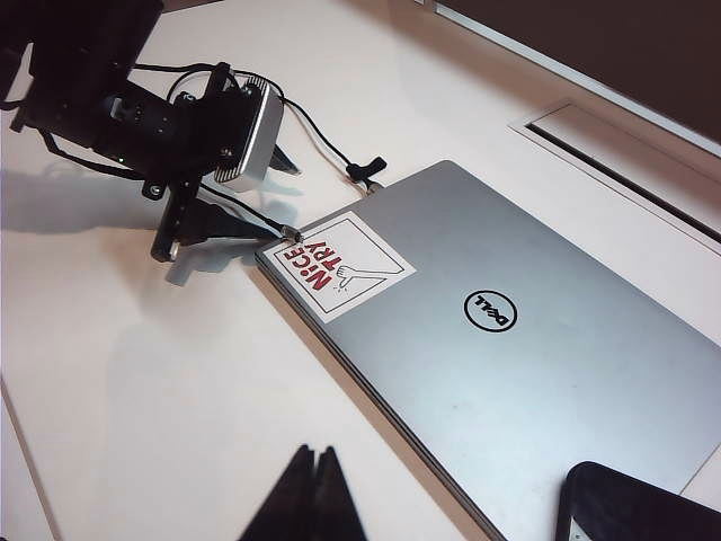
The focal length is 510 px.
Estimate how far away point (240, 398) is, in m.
0.35
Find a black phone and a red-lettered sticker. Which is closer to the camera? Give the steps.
Black phone: at (635, 507), depth ≈ 28.8 cm
Red-lettered sticker: at (339, 260), depth ≈ 42.0 cm
Comparison: 28.8 < 42.0
Closer to the camera: black phone
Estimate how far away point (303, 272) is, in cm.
41.0
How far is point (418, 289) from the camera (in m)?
0.41
